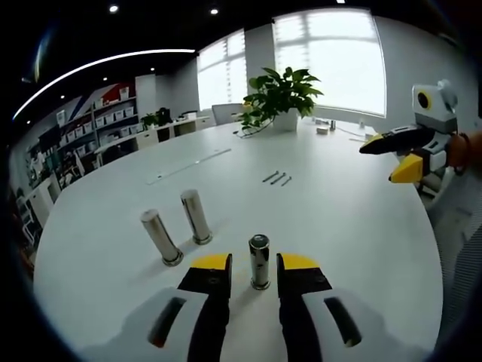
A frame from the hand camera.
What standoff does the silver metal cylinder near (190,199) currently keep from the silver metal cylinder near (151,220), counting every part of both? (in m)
0.024
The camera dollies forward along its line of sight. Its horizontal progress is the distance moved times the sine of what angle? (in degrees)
63
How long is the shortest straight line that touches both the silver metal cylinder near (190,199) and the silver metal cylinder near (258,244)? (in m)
0.078
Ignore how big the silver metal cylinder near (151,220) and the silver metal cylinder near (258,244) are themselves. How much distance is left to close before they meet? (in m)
0.084
